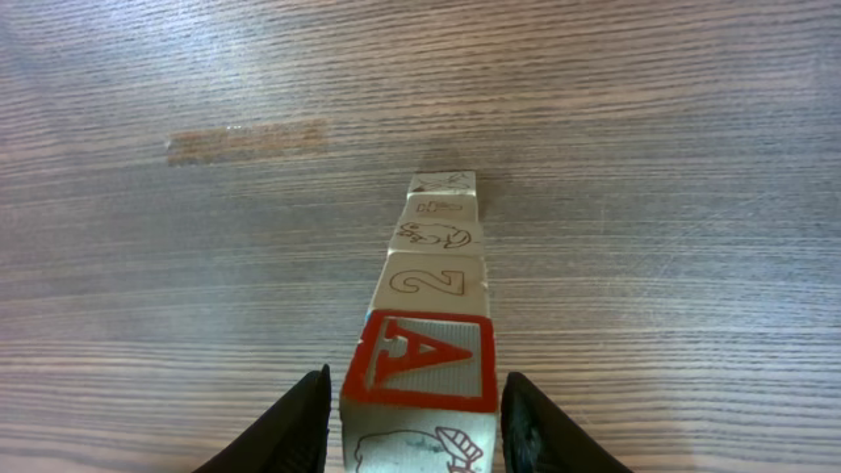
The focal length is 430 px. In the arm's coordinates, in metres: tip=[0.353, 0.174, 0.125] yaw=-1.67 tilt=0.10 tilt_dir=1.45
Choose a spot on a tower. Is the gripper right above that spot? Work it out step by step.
Tower: at (436, 279)
Where the gripper would land: (415, 391)
Gap right in the image ≈ 0.003 m
Gap up in the image ≈ 0.011 m
Image right, in the arm's axes = (cos(yaw), sin(yaw)) = (cos(-1.67), sin(-1.67)) = (-0.099, -0.995)
Image up, in the arm's axes = (-sin(yaw), cos(yaw)) = (0.995, -0.099)
Move = gap right · image right + gap up · image up = 0.003 · (-0.099, -0.995) + 0.011 · (0.995, -0.099) = (0.011, -0.004) m
Target = tip + move = (0.353, 0.174) + (0.011, -0.004) = (0.364, 0.170) m
Length of the move = √(0.011² + (-0.004)²) = 0.012 m
Lined up (within 0.02 m)? 0.012 < 0.02, so yes
